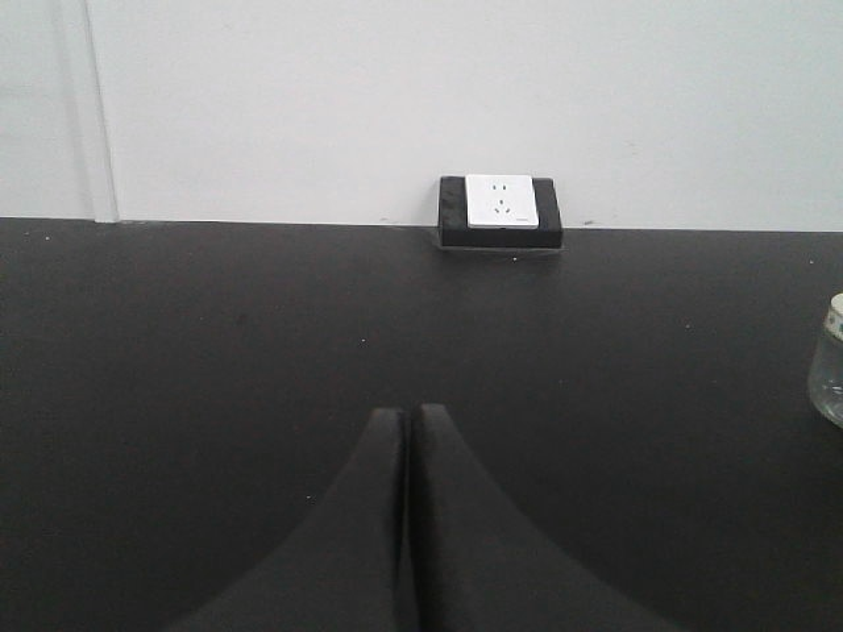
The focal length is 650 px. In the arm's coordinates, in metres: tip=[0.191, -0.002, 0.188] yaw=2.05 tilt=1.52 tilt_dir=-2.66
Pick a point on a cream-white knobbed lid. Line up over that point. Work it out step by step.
Cream-white knobbed lid: at (835, 312)
Where the gripper would land: below the image
Gap right in the image ≈ 0.288 m
Gap up in the image ≈ 0.282 m
Image right, in the arm's axes = (cos(yaw), sin(yaw)) = (cos(2.05), sin(2.05)) = (-0.461, 0.887)
Image up, in the arm's axes = (-sin(yaw), cos(yaw)) = (-0.887, -0.461)
Move = gap right × image right + gap up × image up = 0.288 × (-0.461, 0.887) + 0.282 × (-0.887, -0.461) = (-0.383, 0.125) m
Target = tip + move = (0.191, -0.002) + (-0.383, 0.125) = (-0.192, 0.123) m
Distance to move = √((-0.383)² + 0.125²) = 0.403 m
Lined up already (within 0.02 m)? 0.403 ≥ 0.02, so no
